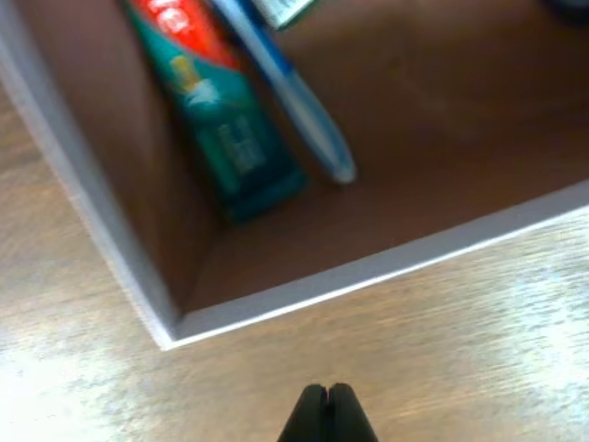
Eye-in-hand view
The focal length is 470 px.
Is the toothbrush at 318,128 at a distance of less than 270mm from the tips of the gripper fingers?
Yes

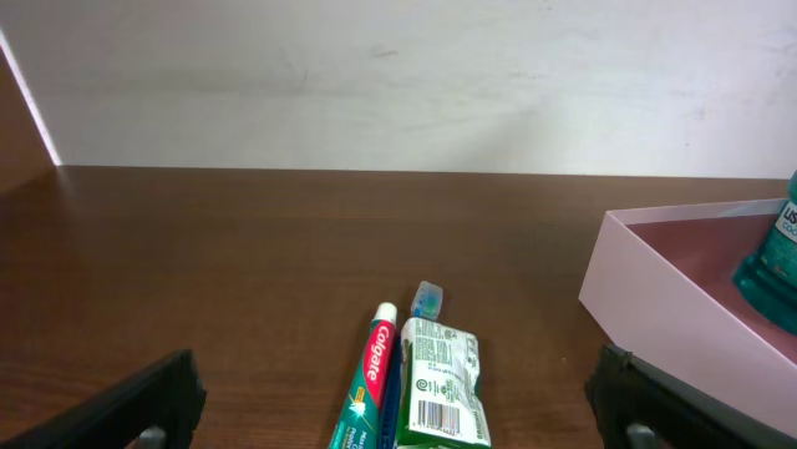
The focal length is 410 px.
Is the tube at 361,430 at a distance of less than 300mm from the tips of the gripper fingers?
Yes

